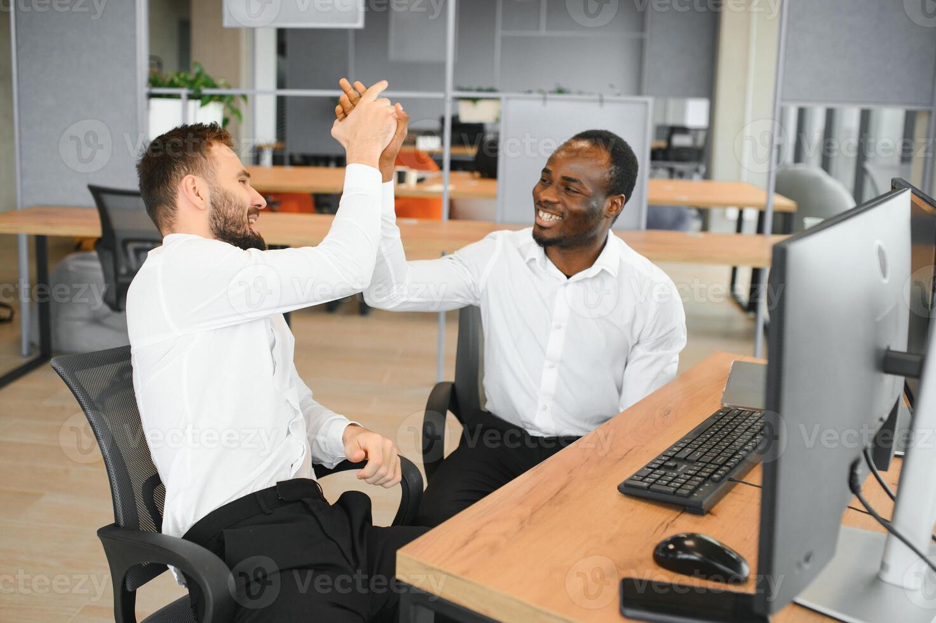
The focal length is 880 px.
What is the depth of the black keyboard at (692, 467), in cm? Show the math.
Edges: (649, 501), (764, 414)
Actual size: about 20.8 cm
Size in pixels = sqrt((764 - 649)^2 + (501 - 414)^2) = 144 px
Depth = focal length * actual size / size in pixels = 880 * 20.8 / 144 = 127.1 cm
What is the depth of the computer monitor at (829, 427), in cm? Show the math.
Edges: (907, 190), (765, 613)
Actual size: about 38.5 cm
Size in pixels = sqrt((907 - 765)^2 + (613 - 190)^2) = 446 px
Depth = focal length * actual size / size in pixels = 880 * 38.5 / 446 = 76.0 cm
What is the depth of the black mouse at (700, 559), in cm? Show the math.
Edges: (653, 551), (749, 570)
Actual size: about 11.0 cm
Size in pixels = sqrt((749 - 653)^2 + (570 - 551)^2) = 98 px
Depth = focal length * actual size / size in pixels = 880 * 11.0 / 98 = 98.8 cm
